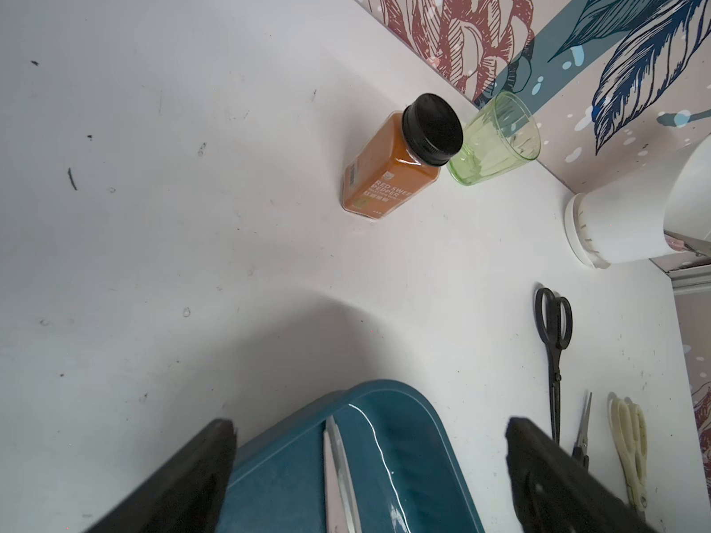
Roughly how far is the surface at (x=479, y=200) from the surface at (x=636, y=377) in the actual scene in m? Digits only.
0.394
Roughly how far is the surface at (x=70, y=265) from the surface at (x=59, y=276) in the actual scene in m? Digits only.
0.007
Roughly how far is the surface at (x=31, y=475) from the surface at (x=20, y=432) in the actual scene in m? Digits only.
0.020
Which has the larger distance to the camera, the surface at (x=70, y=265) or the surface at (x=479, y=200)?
surface at (x=479, y=200)
